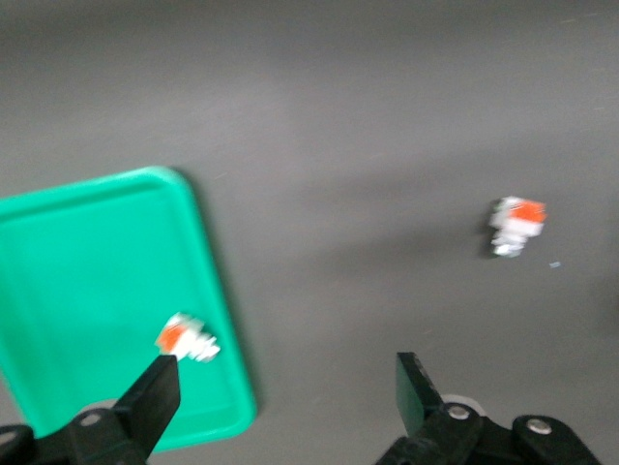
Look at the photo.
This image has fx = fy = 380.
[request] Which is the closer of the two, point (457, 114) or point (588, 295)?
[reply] point (457, 114)
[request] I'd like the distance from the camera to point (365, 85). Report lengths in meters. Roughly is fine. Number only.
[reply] 0.38
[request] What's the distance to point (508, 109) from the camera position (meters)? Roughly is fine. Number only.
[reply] 0.39
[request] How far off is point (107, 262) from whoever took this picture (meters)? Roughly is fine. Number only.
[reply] 0.42
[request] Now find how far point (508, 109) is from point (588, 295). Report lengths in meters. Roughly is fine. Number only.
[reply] 0.25
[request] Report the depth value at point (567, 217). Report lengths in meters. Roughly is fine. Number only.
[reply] 0.43
